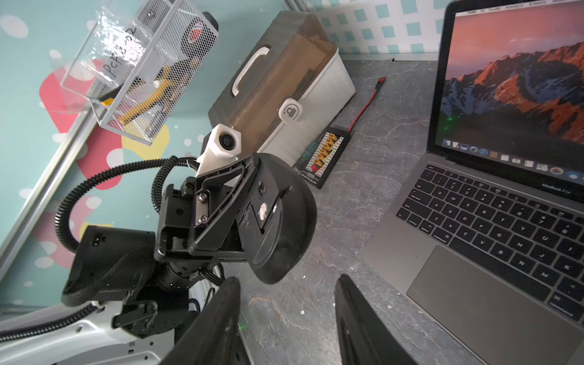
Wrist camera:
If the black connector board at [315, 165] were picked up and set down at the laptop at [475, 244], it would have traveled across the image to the right.
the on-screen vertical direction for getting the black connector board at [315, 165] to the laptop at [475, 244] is down
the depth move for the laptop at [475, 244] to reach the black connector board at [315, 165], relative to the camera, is farther
